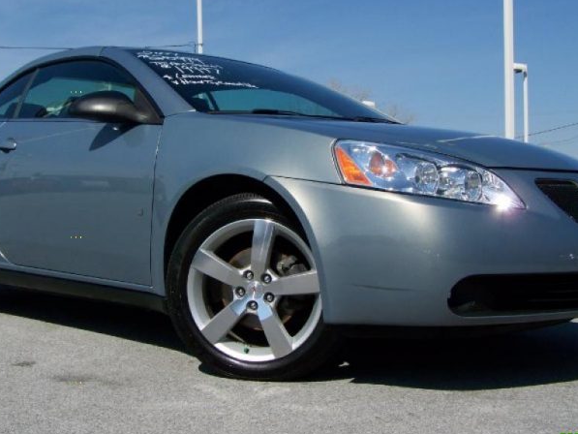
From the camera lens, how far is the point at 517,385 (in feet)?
11.1

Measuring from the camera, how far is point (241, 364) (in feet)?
11.2

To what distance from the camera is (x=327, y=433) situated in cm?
277

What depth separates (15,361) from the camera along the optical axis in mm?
3799

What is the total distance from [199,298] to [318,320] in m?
0.58

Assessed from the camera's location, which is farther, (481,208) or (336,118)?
(336,118)

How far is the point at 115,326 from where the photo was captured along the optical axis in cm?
471

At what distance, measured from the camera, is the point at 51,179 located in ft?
13.8

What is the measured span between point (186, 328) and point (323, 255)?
0.75m

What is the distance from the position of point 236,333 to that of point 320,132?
0.89 m

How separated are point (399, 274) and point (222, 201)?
2.76 feet

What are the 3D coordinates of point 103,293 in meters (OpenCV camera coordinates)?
(-0.87, 0.35, 4.01)

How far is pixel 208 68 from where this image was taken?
14.6 ft

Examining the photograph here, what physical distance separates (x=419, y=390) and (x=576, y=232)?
2.75ft

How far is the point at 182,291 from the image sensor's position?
141 inches

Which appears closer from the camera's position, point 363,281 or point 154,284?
point 363,281

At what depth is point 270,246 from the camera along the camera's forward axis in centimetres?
337

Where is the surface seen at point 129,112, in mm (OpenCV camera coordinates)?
(-728, -474, 3899)

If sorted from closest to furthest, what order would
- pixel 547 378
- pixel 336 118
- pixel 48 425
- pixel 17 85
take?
pixel 48 425, pixel 547 378, pixel 336 118, pixel 17 85

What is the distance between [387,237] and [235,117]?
95 centimetres

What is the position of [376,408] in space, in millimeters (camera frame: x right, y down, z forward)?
(304, 668, 3054)

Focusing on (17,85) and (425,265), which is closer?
(425,265)

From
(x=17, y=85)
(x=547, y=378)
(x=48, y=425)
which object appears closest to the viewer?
(x=48, y=425)
